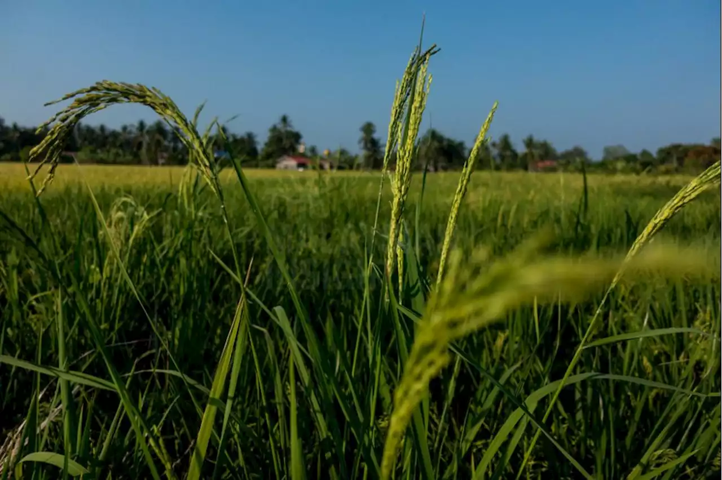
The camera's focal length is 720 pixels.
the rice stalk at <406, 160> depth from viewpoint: 71.0 centimeters.
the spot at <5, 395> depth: 76.3 centimeters.
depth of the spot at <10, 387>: 76.6 centimeters.
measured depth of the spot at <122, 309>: 79.9 centimeters.
